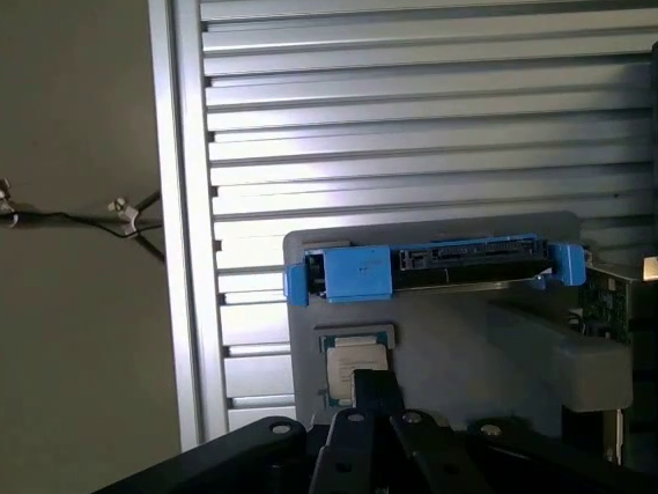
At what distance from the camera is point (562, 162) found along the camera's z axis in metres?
0.327

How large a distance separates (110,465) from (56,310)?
0.412 m

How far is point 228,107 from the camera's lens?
0.328 meters

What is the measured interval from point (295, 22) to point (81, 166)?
0.975 m

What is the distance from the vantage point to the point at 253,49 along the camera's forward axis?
1.073ft

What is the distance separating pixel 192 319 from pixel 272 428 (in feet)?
0.788

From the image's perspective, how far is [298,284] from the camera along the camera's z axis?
0.167 meters

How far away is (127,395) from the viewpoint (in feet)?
3.679

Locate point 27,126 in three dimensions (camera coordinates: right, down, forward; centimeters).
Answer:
(-74.0, -29.5, 112.3)

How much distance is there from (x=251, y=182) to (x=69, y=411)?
109.4 cm

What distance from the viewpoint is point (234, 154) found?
329 mm

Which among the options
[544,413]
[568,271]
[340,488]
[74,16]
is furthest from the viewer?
[74,16]

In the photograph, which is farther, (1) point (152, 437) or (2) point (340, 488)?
(1) point (152, 437)

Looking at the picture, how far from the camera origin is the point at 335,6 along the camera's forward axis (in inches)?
12.79

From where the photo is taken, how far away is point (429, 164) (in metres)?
0.328

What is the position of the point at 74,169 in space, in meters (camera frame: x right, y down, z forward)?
(-0.619, -0.188, 1.113)

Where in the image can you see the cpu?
(347,362)
